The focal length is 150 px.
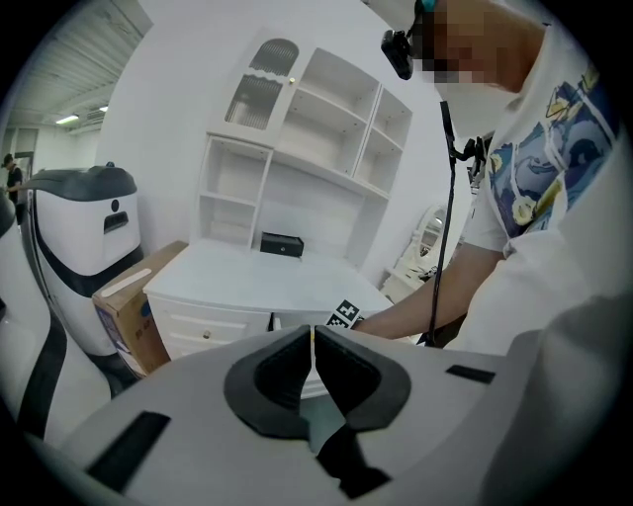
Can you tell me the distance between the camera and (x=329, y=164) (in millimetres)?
817

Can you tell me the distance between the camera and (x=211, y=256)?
0.550m

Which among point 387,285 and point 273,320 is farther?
point 387,285

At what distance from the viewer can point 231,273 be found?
50.2cm

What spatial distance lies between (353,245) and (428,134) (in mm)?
1195

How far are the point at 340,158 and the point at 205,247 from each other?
0.856 metres

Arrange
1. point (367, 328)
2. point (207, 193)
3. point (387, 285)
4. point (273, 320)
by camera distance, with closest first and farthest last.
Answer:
1. point (367, 328)
2. point (273, 320)
3. point (207, 193)
4. point (387, 285)

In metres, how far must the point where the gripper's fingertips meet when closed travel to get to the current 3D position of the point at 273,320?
0.401

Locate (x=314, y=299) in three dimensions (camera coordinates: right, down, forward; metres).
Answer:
(-0.003, 0.169, 0.524)

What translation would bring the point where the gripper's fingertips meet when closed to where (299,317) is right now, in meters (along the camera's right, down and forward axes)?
(-0.071, 0.207, 0.460)

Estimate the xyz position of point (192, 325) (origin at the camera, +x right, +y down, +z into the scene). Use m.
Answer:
(-0.371, 0.220, 0.351)

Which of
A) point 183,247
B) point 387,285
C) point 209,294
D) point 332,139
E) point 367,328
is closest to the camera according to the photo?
point 367,328

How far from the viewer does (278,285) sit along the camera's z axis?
538 mm

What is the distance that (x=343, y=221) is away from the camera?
1000 millimetres

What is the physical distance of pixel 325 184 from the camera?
2.819ft

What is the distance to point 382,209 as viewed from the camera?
0.836 meters

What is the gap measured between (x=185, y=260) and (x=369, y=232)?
0.964 meters

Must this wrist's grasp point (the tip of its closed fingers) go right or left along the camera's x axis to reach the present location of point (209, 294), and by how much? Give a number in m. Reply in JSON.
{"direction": "left", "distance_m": 0.313}

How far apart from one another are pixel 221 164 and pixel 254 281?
0.640 metres

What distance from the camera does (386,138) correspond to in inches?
25.25

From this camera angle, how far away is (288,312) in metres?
0.440

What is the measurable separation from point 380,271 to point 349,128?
1.145 metres

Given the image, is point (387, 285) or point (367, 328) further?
point (387, 285)

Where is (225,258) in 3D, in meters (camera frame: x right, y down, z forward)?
(-0.378, 0.022, 0.574)

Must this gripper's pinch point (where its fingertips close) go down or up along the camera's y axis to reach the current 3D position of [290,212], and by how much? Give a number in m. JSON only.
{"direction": "up", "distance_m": 0.294}

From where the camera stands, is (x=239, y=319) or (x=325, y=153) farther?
(x=325, y=153)

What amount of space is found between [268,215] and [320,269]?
432 millimetres
